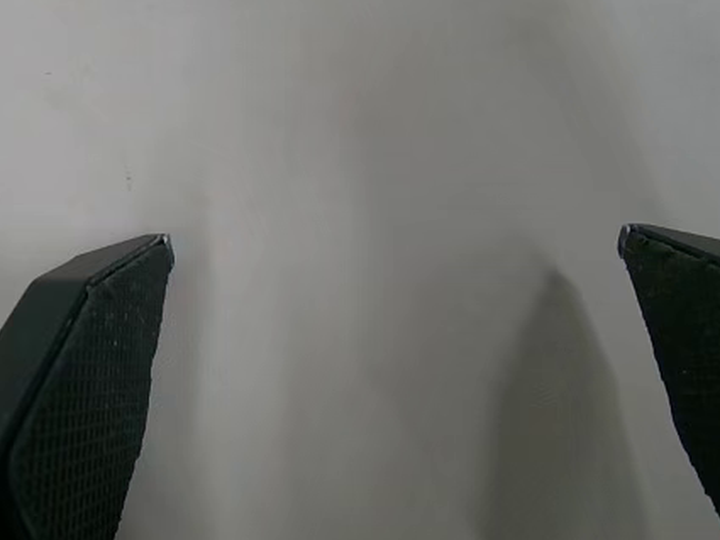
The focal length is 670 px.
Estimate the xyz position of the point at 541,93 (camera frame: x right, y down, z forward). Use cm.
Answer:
(3.6, -3.5, 13.0)

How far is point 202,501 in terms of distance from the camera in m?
0.088

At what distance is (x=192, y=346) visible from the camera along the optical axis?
3.82 inches

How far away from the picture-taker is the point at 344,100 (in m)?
0.122

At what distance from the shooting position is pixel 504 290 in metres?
0.108

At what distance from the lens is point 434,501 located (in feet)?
0.307

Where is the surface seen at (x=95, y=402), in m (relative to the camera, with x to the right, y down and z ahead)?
(-0.029, 0.014, 0.072)

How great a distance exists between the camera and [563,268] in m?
0.112

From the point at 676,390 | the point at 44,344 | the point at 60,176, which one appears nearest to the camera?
the point at 44,344

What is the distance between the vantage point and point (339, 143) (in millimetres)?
117

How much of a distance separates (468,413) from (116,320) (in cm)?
5.1

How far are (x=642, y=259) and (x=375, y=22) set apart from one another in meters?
0.073

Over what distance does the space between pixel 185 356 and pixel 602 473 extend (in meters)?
0.062

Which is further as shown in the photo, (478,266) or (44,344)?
(478,266)

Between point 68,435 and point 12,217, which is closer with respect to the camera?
point 68,435

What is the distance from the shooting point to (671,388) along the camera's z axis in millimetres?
88

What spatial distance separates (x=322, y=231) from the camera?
108 millimetres

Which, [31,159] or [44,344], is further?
[31,159]

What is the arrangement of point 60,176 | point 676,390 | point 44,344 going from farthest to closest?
1. point 60,176
2. point 676,390
3. point 44,344

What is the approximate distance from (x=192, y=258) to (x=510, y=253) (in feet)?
0.170

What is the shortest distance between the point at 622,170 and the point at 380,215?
0.048m

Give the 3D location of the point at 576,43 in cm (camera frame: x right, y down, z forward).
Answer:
(4.6, -4.8, 14.0)

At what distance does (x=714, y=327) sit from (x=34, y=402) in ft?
0.242
